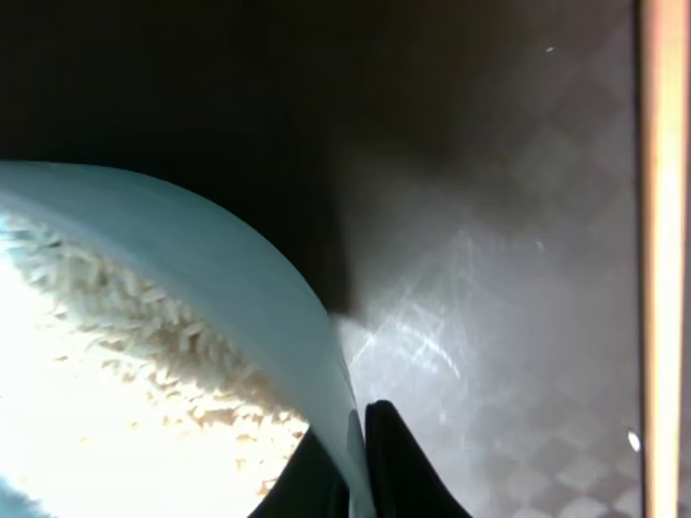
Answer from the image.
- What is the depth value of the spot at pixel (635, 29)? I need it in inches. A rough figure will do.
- Roughly 4 in
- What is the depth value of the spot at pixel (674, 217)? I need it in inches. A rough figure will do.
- Roughly 4 in
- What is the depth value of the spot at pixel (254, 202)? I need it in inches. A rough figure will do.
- Roughly 4 in
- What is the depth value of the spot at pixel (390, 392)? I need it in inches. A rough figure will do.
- Roughly 5 in
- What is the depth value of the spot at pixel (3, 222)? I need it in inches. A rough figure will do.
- Roughly 4 in
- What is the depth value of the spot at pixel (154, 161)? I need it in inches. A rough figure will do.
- Roughly 4 in
